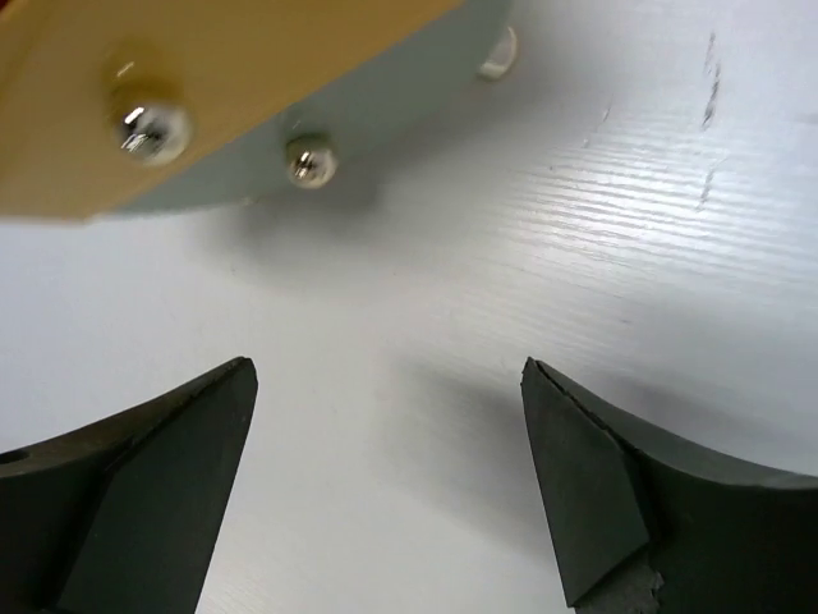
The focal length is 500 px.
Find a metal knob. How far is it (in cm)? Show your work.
Pixel: (311, 156)
Opposite edges: (310, 136), (314, 188)
Size in the image = √((314 − 310)² + (188 − 136)²) = 52 px
Real size ≈ 2.1 cm
Depth = focal length × real size / size in the image = 500 × 2.1 / 52 = 20.2 cm
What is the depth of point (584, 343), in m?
0.228
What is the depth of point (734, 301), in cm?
20.1
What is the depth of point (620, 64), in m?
0.212
